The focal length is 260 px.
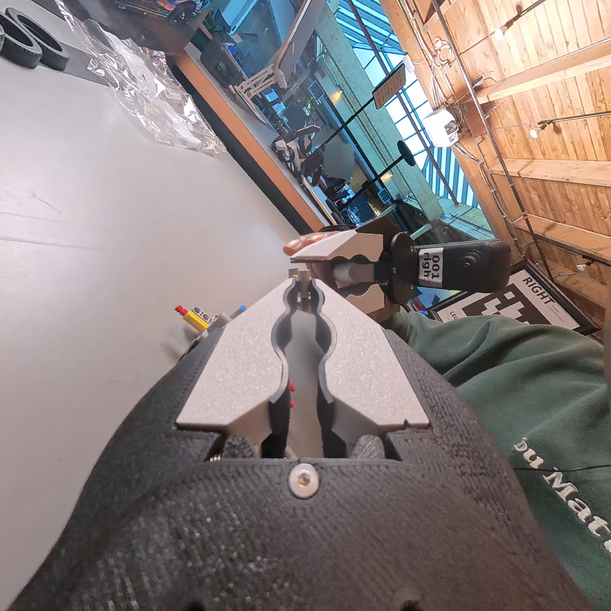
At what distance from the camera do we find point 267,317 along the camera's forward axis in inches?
4.02

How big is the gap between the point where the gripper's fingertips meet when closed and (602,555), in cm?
28.3

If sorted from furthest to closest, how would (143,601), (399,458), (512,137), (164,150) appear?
(512,137), (164,150), (399,458), (143,601)

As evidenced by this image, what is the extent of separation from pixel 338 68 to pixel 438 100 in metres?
1.912

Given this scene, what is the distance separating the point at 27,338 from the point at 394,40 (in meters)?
6.688

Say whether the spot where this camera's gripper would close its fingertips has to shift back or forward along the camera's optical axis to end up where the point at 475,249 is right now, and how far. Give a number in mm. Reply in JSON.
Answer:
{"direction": "forward", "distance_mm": 67}

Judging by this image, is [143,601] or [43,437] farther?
[43,437]

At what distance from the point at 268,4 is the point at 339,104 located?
1.744 meters

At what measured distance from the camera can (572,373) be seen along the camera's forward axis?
29.0 cm

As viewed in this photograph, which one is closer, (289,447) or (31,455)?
(31,455)

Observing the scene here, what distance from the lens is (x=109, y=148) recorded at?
24.5cm

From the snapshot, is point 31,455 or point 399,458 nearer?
point 399,458

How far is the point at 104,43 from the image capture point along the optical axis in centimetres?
34.3

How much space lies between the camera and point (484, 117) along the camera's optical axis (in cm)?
379.3

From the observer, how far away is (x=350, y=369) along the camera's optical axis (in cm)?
7.9

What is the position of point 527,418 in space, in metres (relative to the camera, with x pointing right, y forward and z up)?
(0.235, 0.271, -0.120)

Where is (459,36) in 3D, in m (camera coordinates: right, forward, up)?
(2.230, 3.708, 3.896)

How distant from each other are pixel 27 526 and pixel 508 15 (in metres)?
5.057

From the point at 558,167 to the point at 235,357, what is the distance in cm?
526.6

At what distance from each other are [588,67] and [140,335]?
4040mm

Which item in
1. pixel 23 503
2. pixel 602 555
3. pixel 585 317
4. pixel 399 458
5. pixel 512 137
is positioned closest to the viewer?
pixel 399 458

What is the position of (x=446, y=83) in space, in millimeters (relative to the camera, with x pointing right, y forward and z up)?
(2321, 4215, 3650)

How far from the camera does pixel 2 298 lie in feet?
0.386

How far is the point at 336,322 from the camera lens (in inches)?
3.93

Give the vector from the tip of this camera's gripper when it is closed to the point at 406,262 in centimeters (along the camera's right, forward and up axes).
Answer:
(10.4, 11.1, 3.0)

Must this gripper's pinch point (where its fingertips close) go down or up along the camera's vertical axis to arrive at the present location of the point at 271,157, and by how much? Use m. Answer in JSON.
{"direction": "up", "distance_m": 0.358}

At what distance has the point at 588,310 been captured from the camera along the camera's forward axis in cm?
460.2
